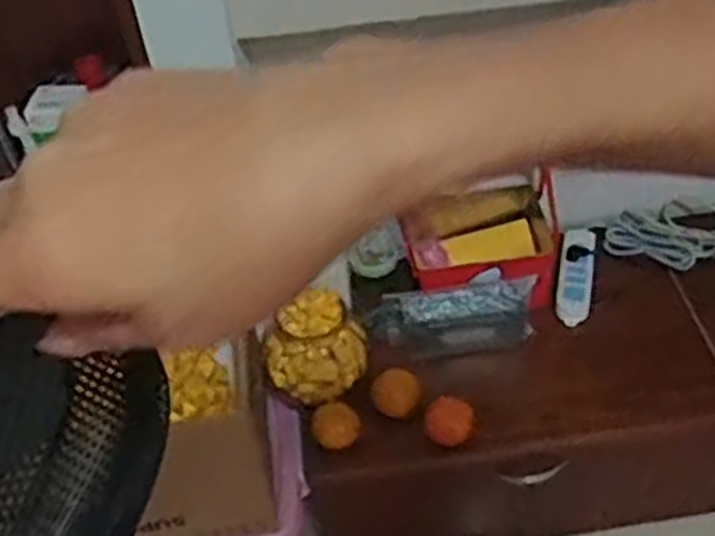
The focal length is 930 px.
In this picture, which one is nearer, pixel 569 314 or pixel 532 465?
pixel 532 465

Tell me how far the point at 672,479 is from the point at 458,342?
426 mm

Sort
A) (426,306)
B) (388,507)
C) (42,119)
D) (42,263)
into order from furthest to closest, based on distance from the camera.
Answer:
(388,507) > (426,306) > (42,119) > (42,263)

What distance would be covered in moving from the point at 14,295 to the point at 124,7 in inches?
37.34

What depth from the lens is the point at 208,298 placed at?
21.8 cm

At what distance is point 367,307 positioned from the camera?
144.2cm

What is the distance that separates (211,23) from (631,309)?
0.765 m

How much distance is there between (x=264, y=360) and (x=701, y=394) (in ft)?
2.124

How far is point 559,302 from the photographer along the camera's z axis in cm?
144.5

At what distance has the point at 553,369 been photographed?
1.414 m

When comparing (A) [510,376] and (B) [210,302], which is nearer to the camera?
(B) [210,302]

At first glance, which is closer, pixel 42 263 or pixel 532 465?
pixel 42 263

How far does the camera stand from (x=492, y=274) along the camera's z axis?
4.433 feet

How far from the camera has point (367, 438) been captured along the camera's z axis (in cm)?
133.4

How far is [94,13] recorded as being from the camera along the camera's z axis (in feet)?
3.733

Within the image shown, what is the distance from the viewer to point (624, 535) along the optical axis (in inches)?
56.24

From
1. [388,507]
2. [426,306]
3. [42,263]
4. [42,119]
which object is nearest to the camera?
[42,263]

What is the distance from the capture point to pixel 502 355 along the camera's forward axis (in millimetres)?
1409

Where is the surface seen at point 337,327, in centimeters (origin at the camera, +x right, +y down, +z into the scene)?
(-2.7, 8.3, 130.1)

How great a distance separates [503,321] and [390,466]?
0.274m

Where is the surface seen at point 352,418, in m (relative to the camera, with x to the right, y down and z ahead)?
(-0.006, 0.214, 1.323)

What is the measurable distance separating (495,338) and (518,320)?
4.6 cm

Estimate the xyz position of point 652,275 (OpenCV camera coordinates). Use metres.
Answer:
(0.469, 0.012, 1.452)
